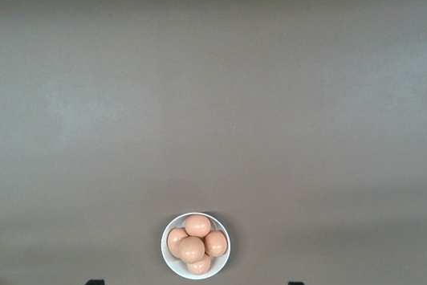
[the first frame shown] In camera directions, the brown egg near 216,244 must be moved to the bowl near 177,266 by 6.7 centimeters to the left, 4.3 centimeters down and 2.0 centimeters forward.
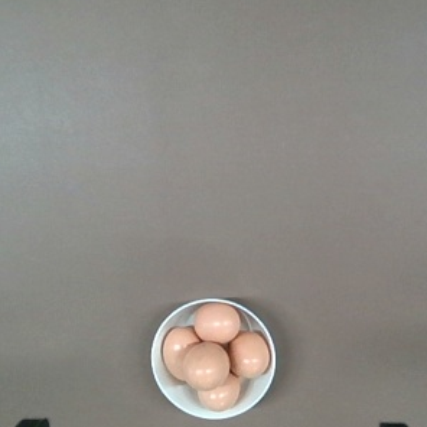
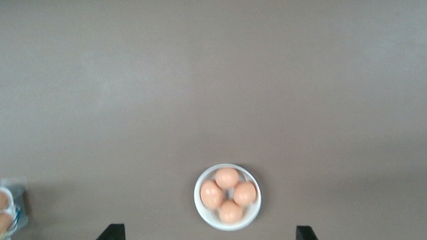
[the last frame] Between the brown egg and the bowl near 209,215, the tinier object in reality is the brown egg.
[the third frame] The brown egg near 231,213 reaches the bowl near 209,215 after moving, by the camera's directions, 4.0 centimeters to the left, 1.0 centimeters down and 1.9 centimeters forward.
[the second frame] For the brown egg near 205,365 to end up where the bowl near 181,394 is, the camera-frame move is 2.7 centimeters to the left, 3.6 centimeters down and 3.1 centimeters forward.
